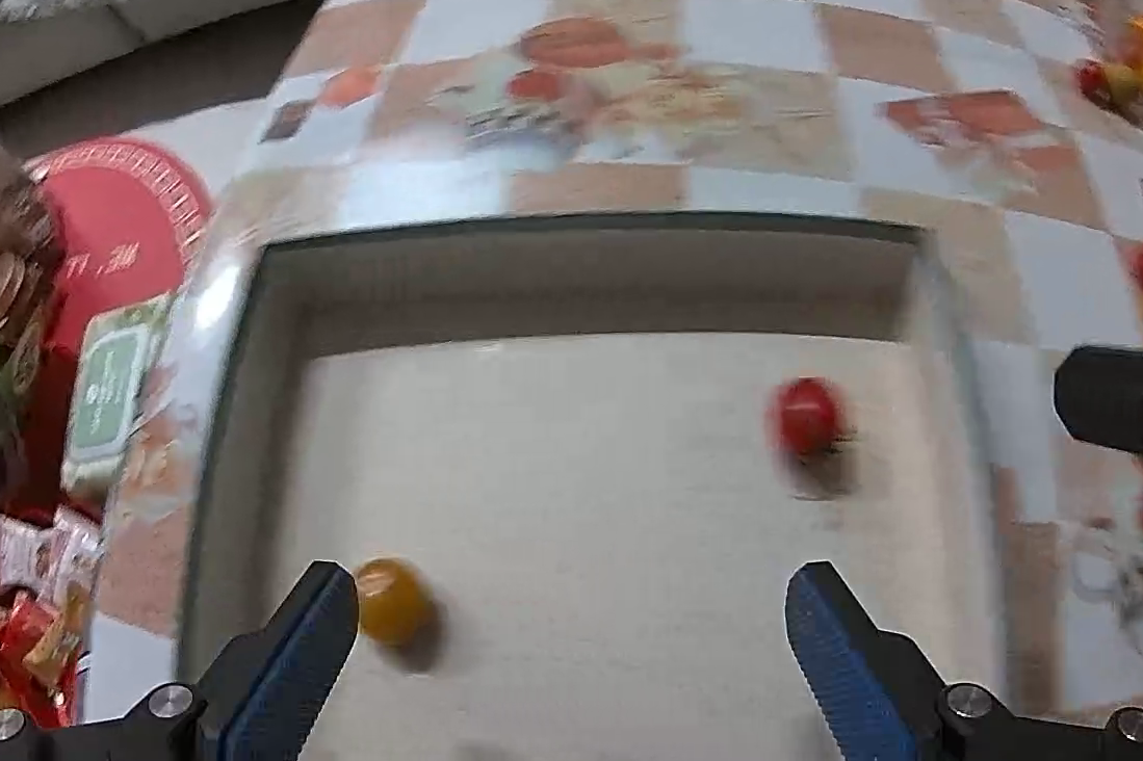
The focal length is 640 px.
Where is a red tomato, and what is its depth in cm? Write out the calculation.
Pixel: (805, 405)
Edge pixels: (801, 379), (814, 457)
Apparent size = √((814 - 801)² + (457 - 379)²) = 79 px
Physical size ≈ 2.2 cm
Depth = focal length × physical size / apparent size = 640 × 2.2 / 79 = 17.8 cm
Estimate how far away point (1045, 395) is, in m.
0.182
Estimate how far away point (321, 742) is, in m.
0.154
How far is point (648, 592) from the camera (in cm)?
16.7
